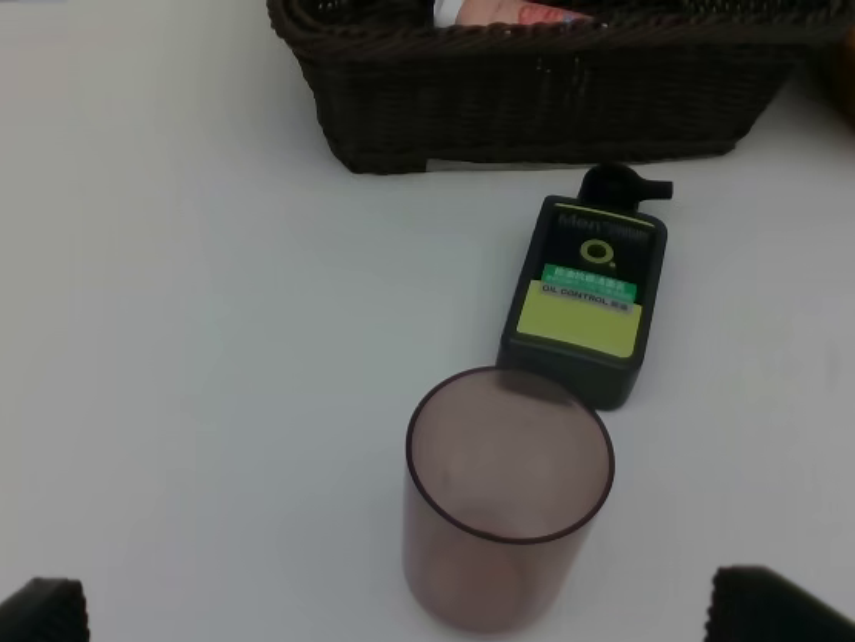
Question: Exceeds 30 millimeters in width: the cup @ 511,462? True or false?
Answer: True.

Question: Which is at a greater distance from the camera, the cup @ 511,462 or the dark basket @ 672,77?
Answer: The dark basket.

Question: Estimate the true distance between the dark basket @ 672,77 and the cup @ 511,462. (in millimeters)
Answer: 245 millimeters.

